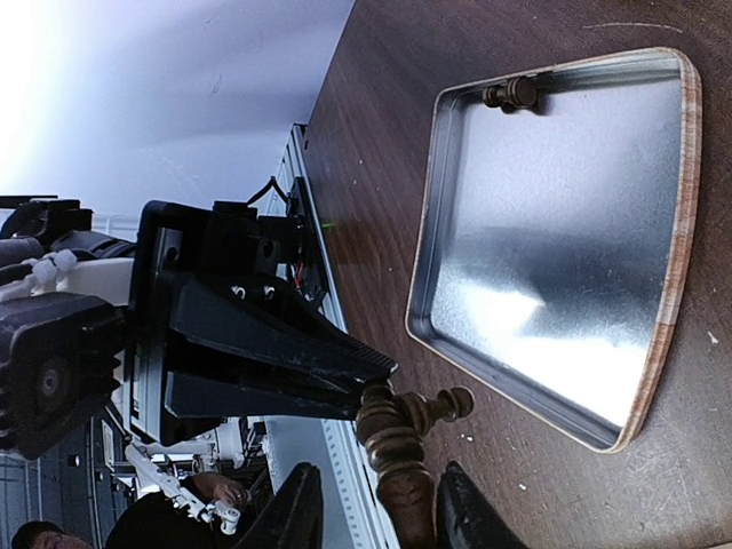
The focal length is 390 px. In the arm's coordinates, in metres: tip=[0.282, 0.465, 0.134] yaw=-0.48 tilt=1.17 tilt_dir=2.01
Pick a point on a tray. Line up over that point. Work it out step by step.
Tray: pixel (561, 211)
Where the gripper would land: (605, 410)
Error right in the image ~ -0.015 m
Error up in the image ~ 0.095 m
Image right, in the arm's axes = (cos(yaw), sin(yaw)) = (cos(-0.48), sin(-0.48)) = (0.887, -0.462)
Image up, in the arm's axes = (-sin(yaw), cos(yaw)) = (0.462, 0.887)
Move = error right * image right + error up * image up = -0.015 * (0.887, -0.462) + 0.095 * (0.462, 0.887) = (0.031, 0.091) m
Target = tip + move = (0.282, 0.465) + (0.031, 0.091) = (0.313, 0.556) m
Distance to move = sqrt(0.031**2 + 0.091**2) = 0.096 m
Lined up to begin with (within 0.02 m)? 0.096 >= 0.02, so no
